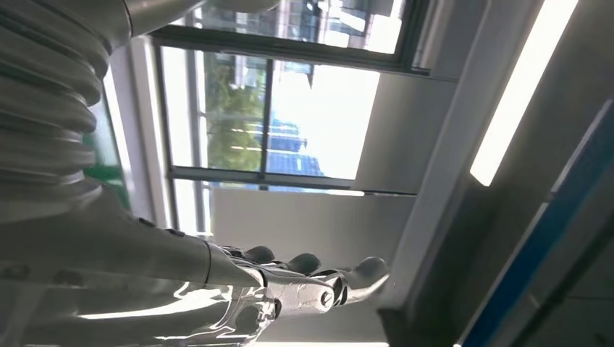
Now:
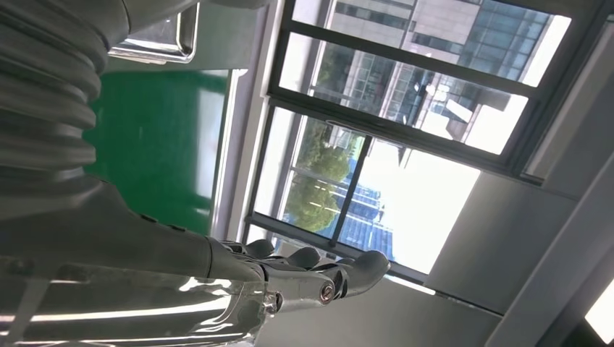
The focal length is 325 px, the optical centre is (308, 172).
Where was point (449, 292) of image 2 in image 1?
[374, 189]
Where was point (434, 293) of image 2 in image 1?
[363, 194]
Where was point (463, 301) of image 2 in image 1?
[386, 194]
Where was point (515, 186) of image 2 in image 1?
[409, 80]
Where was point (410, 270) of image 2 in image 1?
[339, 180]
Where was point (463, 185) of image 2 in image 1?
[366, 91]
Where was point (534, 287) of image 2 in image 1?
[437, 164]
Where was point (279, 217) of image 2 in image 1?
[203, 165]
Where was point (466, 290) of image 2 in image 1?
[387, 183]
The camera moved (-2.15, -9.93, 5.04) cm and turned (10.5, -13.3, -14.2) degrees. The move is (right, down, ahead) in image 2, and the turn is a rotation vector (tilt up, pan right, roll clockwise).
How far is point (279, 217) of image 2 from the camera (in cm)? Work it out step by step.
Match in image 1: (203, 165)
Lens distortion: small
With the camera's turn undone = (203, 165) rotated by (-10.5, 13.3, 14.2) degrees = (278, 208)
Shift in y = 208 − 217 = -9 px, too small to triangulate
Depth ≈ 364.3 cm
